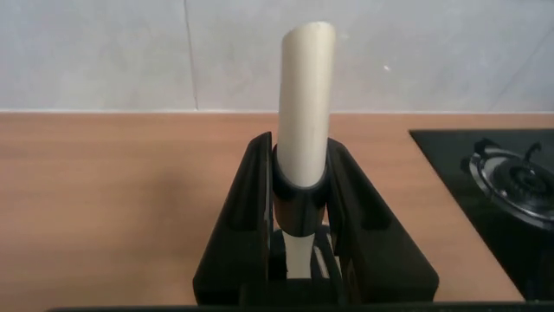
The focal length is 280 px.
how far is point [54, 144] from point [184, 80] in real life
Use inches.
10.4 inches

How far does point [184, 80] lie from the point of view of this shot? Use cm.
57.7 centimetres

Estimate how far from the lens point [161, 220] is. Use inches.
17.0 inches

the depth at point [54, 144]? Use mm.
502 millimetres

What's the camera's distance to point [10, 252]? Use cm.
37.1 centimetres

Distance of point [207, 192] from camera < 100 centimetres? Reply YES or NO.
YES

